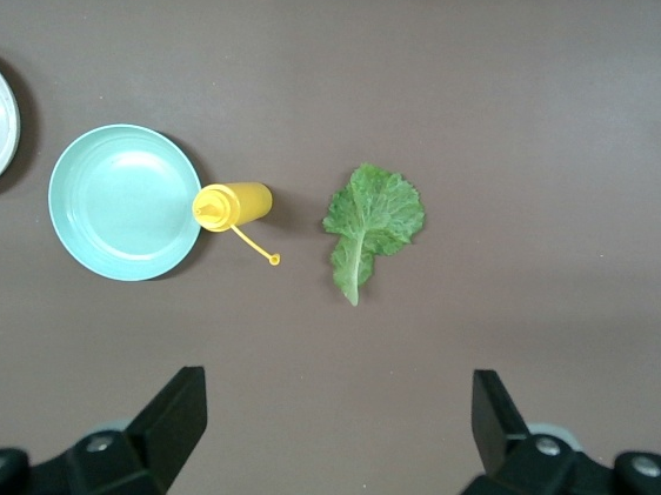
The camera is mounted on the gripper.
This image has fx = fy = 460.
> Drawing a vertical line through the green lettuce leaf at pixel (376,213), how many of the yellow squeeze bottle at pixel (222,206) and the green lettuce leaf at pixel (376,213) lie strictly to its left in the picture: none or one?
one
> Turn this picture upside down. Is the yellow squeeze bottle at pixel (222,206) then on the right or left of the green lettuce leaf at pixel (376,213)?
right
